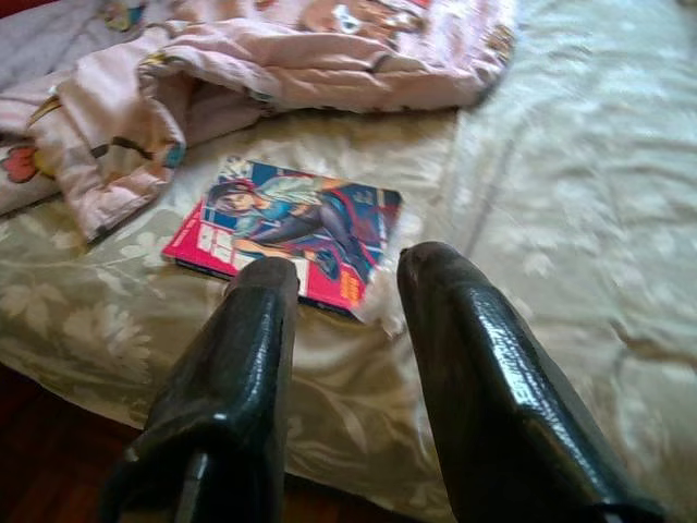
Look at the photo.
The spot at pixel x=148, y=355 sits 42.0 cm from the camera.
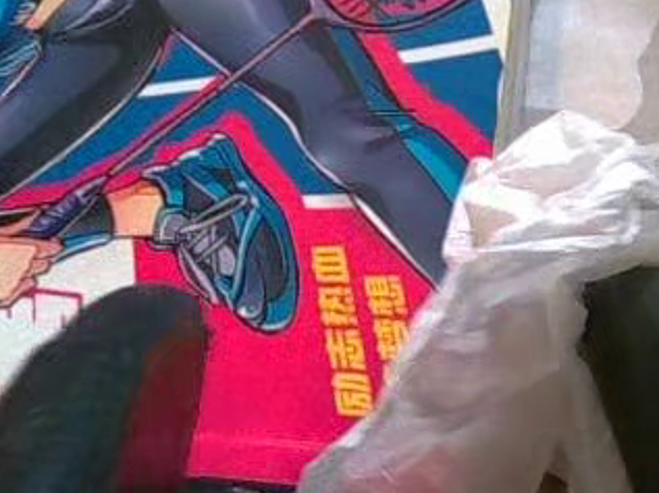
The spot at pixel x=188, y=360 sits 9.2 cm from the camera.
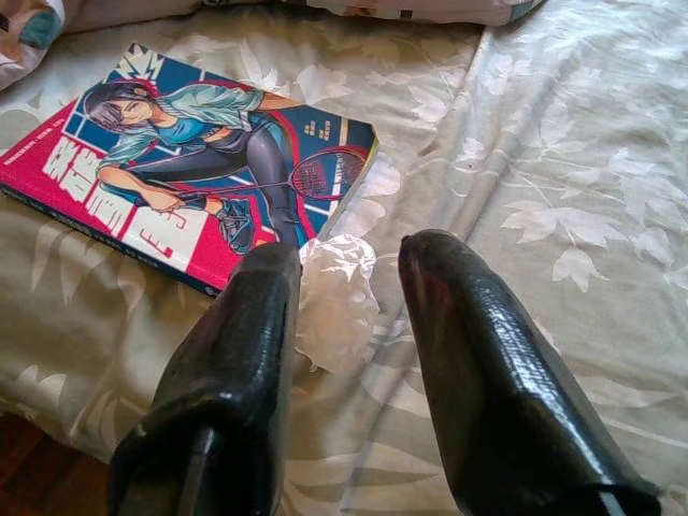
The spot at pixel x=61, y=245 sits 25.1 cm from the camera.
